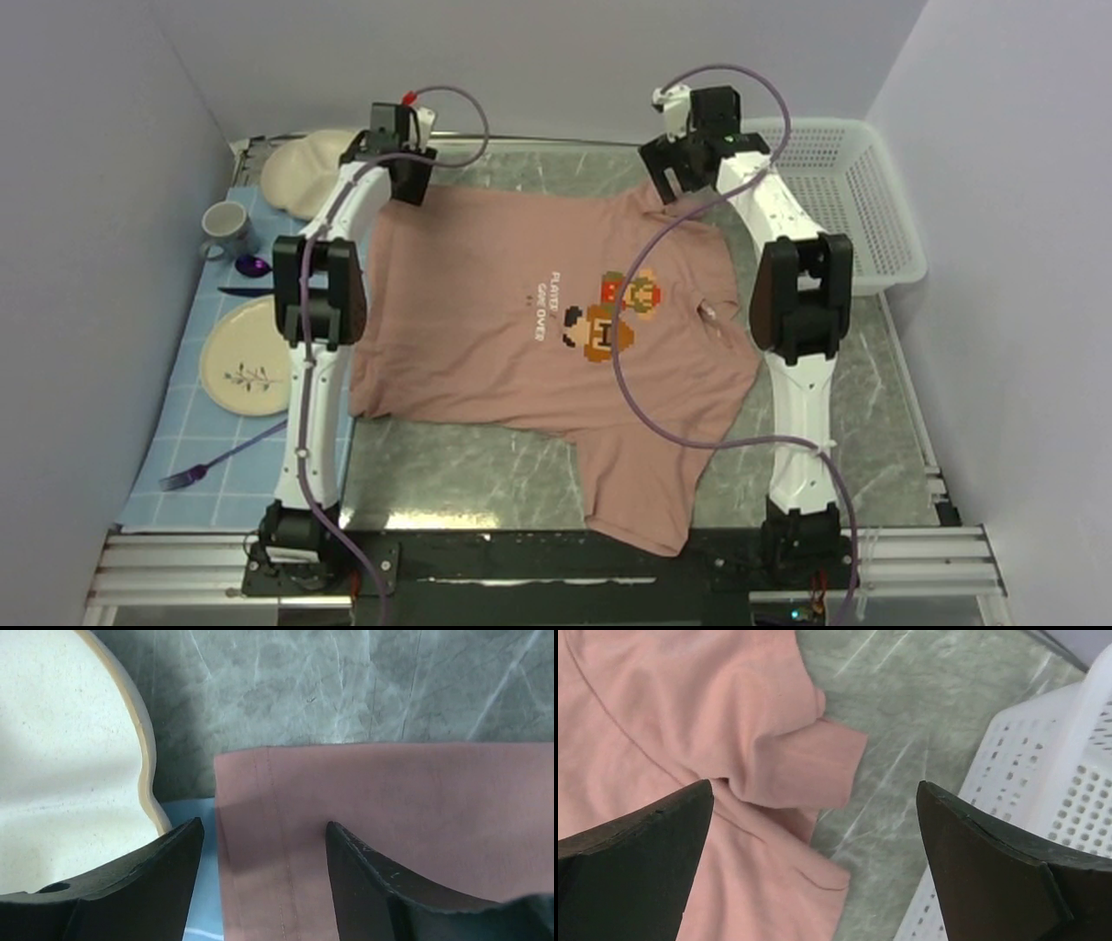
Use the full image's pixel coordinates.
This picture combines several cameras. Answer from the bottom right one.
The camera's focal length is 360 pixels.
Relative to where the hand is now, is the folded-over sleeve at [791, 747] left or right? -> Left
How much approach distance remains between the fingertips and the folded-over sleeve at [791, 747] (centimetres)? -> 6.4 cm
